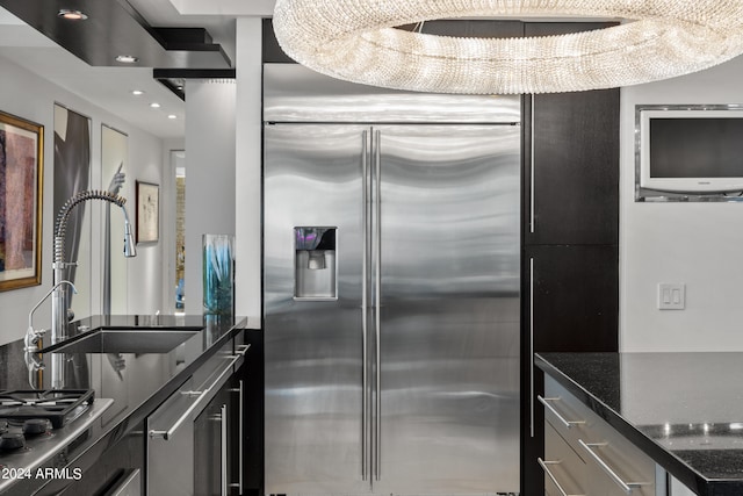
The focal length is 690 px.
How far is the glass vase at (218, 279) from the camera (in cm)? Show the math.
Endpoints: (218, 234), (218, 315)
Actual size: about 39.4 cm
Apparent size = 315 - 234 = 81 px
Depth = focal length * actual size / apparent size = 690 * 39.4 / 81 = 335.6 cm
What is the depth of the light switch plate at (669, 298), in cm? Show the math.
Endpoints: (657, 296), (685, 296)
Actual size: about 13.7 cm
Apparent size = 685 - 657 = 28 px
Depth = focal length * actual size / apparent size = 690 * 13.7 / 28 = 337.6 cm
